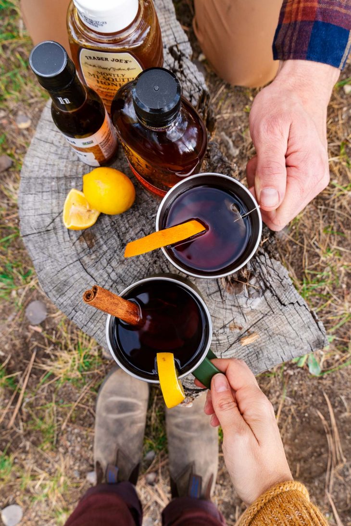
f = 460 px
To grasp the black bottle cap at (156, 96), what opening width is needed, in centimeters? 3.5 cm
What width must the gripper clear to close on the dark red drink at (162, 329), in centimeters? 8.8 cm
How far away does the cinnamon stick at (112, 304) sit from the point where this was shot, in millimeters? 344 mm
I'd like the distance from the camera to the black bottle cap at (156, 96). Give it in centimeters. 33.7 cm
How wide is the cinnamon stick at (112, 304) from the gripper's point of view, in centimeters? 1.5 cm
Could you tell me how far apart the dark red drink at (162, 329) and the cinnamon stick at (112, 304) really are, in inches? 3.6 in
